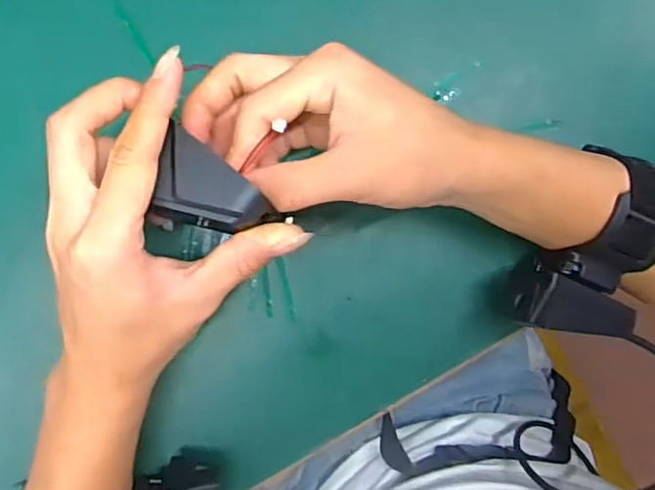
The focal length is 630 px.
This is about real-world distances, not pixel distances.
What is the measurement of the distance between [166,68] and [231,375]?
0.194 meters

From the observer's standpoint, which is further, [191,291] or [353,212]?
[353,212]

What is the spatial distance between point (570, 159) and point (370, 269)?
0.132 metres

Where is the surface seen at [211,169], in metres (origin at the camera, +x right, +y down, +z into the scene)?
(-0.049, -0.032, 0.266)

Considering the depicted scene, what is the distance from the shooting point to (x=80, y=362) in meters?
0.290

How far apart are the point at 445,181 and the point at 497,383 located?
11.87 inches

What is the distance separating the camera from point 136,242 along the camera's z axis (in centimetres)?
26.4

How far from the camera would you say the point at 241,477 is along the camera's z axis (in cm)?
38.2

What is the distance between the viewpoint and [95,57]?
0.376 meters

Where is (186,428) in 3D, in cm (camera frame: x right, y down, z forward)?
(-8.5, 11.0, 37.7)

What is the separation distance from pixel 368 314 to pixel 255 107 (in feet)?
0.541

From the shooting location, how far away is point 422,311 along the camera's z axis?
394 mm

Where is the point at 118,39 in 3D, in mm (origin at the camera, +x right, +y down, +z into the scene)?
(-124, -122, 374)

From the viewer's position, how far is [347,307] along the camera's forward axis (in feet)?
1.273

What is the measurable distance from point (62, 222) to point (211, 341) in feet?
0.450

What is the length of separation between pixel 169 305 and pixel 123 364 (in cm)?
3.6

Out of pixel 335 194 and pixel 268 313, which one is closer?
pixel 335 194

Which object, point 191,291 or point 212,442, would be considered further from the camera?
point 212,442

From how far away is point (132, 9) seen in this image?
0.376 meters

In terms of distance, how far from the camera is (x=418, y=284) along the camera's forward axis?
388 millimetres

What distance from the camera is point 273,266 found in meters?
0.378
